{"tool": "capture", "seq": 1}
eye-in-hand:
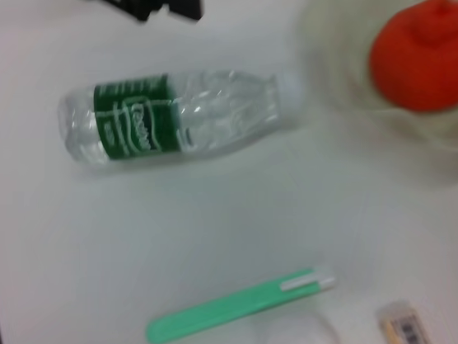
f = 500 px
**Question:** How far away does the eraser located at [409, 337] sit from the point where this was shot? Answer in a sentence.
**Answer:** Its depth is about 29.1 cm.

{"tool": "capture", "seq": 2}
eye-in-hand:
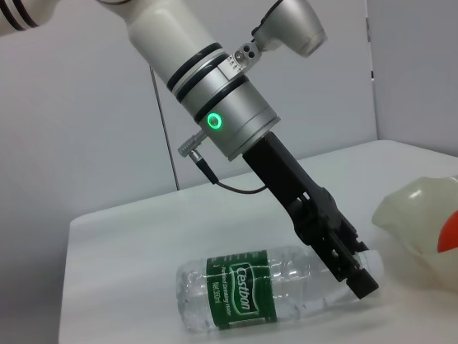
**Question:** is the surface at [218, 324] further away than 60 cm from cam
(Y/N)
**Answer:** N.

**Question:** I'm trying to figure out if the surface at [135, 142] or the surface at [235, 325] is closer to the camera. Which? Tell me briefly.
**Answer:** The surface at [235, 325], it seems.

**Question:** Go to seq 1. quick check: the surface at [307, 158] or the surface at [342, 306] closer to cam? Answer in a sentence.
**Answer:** The surface at [342, 306] is closest.

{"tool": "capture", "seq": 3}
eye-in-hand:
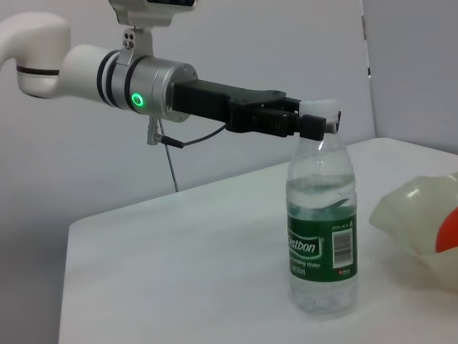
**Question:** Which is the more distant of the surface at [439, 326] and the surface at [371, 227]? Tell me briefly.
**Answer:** the surface at [371, 227]

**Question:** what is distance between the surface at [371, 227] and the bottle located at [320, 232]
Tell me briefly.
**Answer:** Roughly 21.4 cm in a straight line.

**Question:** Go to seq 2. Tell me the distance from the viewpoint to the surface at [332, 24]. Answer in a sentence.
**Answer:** The camera is 90.0 cm from the surface at [332, 24].

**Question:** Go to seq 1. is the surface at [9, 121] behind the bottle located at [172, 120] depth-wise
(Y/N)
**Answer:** Y.

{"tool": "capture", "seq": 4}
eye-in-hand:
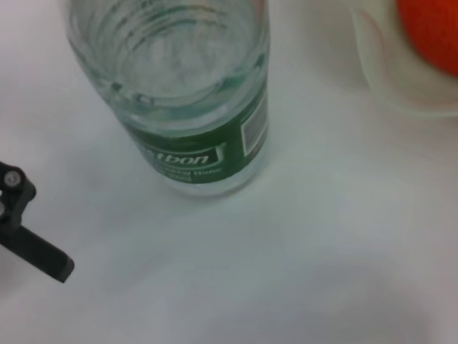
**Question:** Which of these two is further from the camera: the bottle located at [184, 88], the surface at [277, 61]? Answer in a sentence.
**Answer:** The surface at [277, 61] is the more distant one.

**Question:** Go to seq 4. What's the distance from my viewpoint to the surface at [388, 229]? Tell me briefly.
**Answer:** 22.8 cm.

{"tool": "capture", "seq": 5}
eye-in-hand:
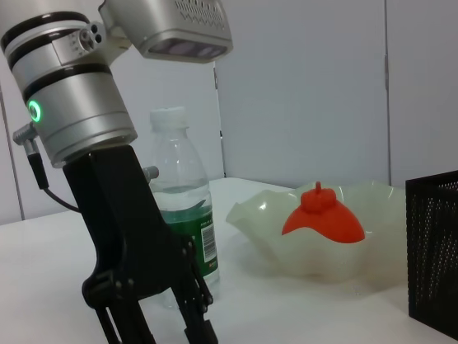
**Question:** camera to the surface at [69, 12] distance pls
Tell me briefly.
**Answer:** About 28.7 cm from the camera.

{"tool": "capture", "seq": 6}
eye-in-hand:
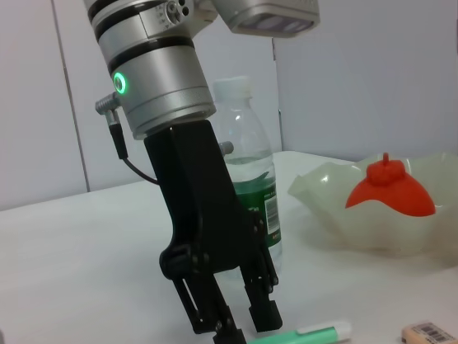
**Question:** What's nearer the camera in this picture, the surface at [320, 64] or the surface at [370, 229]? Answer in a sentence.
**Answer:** Pretty sure it's the surface at [370, 229].

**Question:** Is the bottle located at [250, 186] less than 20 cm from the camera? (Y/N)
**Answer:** N.

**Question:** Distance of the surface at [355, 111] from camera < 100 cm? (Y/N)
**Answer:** Y.

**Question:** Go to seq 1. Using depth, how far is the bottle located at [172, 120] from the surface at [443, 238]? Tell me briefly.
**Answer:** approx 20.1 cm

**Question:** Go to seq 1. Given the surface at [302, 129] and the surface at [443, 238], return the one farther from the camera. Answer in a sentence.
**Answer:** The farther one is the surface at [302, 129].

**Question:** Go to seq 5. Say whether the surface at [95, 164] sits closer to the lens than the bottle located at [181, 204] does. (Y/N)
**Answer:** Y.

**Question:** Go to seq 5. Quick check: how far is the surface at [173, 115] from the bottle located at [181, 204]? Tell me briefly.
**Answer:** 7.6 cm

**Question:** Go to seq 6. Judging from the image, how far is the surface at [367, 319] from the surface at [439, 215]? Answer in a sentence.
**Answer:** The distance is about 11.3 cm.

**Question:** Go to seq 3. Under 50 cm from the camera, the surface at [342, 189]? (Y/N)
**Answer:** Y.

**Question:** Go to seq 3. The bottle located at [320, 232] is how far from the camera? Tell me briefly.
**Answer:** Roughly 39.0 cm.

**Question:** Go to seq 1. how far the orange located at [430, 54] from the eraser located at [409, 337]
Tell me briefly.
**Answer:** roughly 18.6 cm

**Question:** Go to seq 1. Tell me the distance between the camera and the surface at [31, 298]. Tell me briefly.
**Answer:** 34.4 cm or so.

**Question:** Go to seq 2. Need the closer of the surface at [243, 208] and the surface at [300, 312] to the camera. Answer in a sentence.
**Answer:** I'd say the surface at [300, 312].

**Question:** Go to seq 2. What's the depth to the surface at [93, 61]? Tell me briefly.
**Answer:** About 80.2 cm.

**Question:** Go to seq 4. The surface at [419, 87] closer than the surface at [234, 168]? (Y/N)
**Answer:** N.

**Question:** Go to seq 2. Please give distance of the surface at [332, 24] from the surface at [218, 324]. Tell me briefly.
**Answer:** Around 64.4 cm.

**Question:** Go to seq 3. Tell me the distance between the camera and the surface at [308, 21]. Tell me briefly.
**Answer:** Somewhere near 88.8 cm.

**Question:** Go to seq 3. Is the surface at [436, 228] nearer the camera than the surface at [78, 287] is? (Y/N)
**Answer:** Y.

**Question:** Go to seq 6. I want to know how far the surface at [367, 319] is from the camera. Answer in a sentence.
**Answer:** It's about 35.6 cm away.

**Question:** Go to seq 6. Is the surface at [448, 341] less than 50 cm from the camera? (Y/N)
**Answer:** Y.

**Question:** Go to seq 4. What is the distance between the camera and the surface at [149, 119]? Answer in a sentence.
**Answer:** The surface at [149, 119] sits about 15.2 cm away.

